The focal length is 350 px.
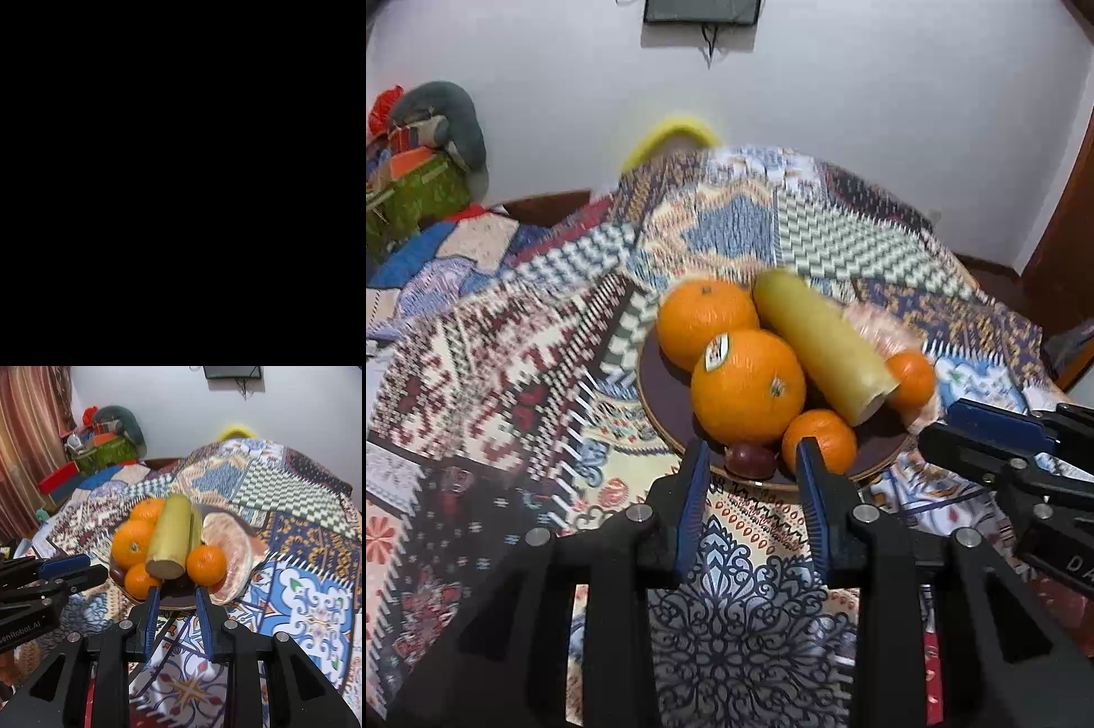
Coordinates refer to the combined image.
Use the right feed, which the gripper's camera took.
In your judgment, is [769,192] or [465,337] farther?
[769,192]

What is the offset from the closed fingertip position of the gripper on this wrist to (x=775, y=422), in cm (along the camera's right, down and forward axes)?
(1.3, -0.6, 3.5)

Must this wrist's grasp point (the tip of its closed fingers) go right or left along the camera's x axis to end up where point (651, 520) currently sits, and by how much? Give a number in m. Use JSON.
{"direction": "left", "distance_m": 0.030}

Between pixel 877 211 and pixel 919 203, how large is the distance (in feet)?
4.050

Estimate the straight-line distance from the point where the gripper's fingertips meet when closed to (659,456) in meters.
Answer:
0.074

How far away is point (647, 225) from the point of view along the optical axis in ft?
1.254

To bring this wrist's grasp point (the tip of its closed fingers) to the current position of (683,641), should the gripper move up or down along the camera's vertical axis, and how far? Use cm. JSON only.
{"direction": "down", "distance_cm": 9.2}

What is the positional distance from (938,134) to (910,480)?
1.649 m

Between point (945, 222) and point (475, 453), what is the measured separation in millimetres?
2007

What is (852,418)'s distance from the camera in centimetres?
15.4

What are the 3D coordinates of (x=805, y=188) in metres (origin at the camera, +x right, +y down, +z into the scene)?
(0.115, -0.274, 0.480)

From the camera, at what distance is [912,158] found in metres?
1.197

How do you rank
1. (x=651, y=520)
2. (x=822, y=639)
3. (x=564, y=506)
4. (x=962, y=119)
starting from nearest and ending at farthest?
(x=651, y=520)
(x=822, y=639)
(x=564, y=506)
(x=962, y=119)

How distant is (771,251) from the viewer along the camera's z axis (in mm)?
377

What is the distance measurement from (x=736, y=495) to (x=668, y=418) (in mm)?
57

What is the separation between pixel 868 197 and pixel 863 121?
37.94 inches

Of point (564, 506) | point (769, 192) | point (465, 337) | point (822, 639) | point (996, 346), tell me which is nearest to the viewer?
point (822, 639)

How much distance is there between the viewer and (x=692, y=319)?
200mm

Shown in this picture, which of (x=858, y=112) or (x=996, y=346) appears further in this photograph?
(x=858, y=112)

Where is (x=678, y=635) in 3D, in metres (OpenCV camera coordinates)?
(-0.026, 0.123, 0.120)

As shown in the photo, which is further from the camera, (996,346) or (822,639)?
(996,346)

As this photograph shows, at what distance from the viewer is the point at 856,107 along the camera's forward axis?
41.04 inches

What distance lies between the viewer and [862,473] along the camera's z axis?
0.167 meters

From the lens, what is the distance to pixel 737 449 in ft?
0.540

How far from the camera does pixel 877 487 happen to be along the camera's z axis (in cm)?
18.1

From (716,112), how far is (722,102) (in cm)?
4.9

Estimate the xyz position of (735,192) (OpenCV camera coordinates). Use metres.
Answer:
(0.004, -0.226, 0.417)
